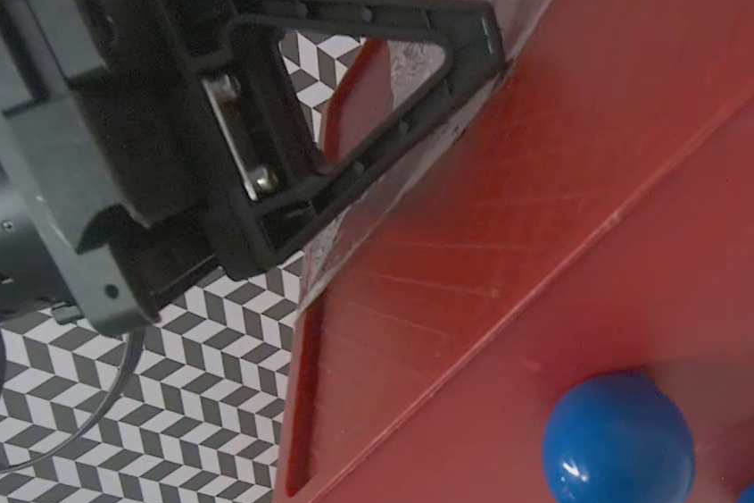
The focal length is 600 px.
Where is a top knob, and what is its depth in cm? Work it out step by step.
Pixel: (616, 456)
Opposite edges: (551, 491), (687, 424)
Apparent span = sqrt((687 - 551)^2 + (491 - 424)^2) = 152 px
Actual span: about 2.9 cm
Depth = focal length * actual span / apparent span = 600 * 2.9 / 152 = 11.4 cm
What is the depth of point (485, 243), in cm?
12.6
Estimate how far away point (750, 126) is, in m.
0.086
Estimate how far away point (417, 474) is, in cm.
14.0
